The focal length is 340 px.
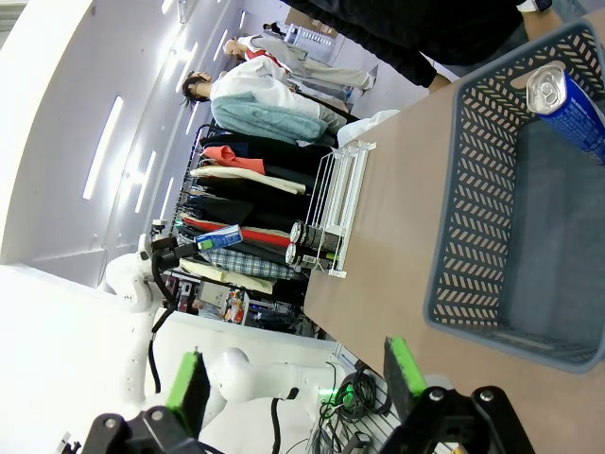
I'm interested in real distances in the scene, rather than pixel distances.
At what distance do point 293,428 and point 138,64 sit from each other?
379.5 centimetres

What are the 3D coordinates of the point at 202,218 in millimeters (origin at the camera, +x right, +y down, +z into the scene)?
(-461, -72, 1528)

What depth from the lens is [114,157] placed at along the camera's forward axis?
3448 mm

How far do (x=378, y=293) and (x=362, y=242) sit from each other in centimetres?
16.9

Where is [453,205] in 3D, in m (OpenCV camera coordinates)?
(0.171, -0.032, 0.363)

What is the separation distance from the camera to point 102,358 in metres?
1.318

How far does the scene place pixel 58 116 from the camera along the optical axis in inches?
84.71

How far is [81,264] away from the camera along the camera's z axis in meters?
3.208

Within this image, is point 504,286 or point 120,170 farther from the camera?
point 120,170

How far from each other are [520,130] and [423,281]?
0.298m

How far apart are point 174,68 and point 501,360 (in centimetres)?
493.0

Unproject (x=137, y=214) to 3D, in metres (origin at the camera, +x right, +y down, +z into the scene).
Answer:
(-2.394, -0.281, 4.555)

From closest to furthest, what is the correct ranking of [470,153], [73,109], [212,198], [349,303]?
[470,153] → [349,303] → [212,198] → [73,109]

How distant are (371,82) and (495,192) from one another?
9.634 ft

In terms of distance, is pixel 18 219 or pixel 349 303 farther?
pixel 18 219

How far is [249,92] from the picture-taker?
1584mm

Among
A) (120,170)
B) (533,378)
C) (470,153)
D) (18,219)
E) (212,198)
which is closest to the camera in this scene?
(533,378)

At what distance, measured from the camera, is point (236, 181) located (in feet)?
4.851

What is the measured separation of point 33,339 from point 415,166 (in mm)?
1669

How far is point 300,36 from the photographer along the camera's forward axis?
13.410ft

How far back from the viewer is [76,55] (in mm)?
2062

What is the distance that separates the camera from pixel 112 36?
246.6 cm
